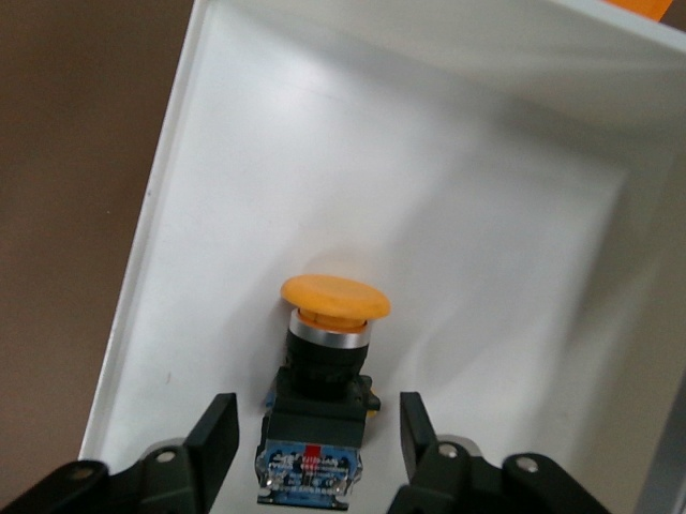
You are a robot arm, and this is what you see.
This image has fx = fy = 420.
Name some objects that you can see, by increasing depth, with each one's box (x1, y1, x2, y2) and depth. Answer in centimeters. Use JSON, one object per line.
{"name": "yellow push button switch", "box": [281, 274, 391, 332], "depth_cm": 13.1}
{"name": "white plastic bin", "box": [81, 0, 686, 514], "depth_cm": 16.6}

